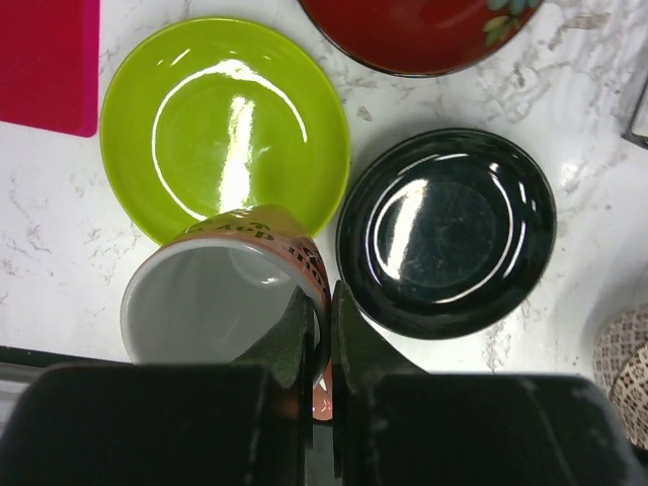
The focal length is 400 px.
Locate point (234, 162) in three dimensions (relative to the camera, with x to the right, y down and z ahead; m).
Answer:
(-0.062, -0.053, 0.257)

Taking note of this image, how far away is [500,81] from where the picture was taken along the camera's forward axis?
0.252 metres

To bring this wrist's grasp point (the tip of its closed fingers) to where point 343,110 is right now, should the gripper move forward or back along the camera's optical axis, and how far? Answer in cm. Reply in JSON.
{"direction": "forward", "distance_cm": 8.9}

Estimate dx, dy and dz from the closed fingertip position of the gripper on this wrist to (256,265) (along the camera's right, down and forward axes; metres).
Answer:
(-0.029, -0.010, 0.019)

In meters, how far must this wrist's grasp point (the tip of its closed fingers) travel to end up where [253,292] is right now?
0.037

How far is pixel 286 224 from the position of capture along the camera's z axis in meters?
0.152

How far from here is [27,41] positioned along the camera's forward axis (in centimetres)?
23.1

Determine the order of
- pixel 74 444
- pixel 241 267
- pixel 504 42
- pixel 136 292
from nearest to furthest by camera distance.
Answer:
1. pixel 74 444
2. pixel 136 292
3. pixel 241 267
4. pixel 504 42

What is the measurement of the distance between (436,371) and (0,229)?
0.337 m

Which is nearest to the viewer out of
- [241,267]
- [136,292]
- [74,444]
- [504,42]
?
[74,444]

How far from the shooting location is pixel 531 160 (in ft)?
0.820

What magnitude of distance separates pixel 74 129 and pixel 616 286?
0.403 meters

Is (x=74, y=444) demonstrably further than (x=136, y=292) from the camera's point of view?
No

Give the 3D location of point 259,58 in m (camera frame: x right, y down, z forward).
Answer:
(-0.041, -0.110, 0.232)

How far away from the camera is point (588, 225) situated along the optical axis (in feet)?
0.944

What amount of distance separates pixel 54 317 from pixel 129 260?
0.077 meters

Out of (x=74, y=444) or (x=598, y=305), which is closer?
(x=74, y=444)

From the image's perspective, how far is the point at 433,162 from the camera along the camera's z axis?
0.254m

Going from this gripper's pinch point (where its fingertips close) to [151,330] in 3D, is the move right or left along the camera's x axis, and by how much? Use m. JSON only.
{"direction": "left", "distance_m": 0.059}

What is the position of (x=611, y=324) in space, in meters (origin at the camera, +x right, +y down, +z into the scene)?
(0.216, 0.061, 0.302)

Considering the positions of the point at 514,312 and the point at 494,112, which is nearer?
the point at 494,112

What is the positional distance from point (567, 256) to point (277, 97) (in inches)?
9.39

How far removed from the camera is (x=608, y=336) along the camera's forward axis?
0.960 feet

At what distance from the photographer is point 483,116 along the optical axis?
0.259m

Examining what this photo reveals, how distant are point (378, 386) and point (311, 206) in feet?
0.765

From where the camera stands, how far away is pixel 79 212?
267 millimetres
